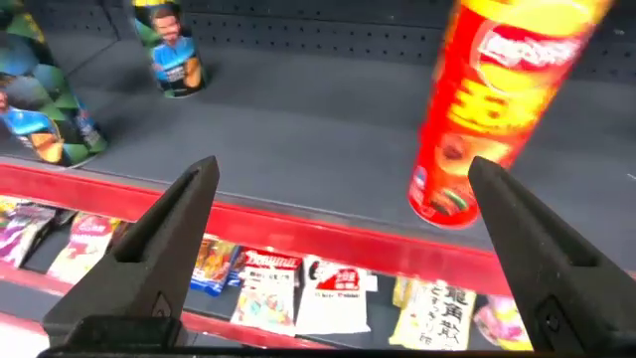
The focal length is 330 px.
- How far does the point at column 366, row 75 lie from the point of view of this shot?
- Roughly 45.8 cm
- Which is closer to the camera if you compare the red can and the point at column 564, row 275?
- The point at column 564, row 275
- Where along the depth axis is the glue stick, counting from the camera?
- Not in the image
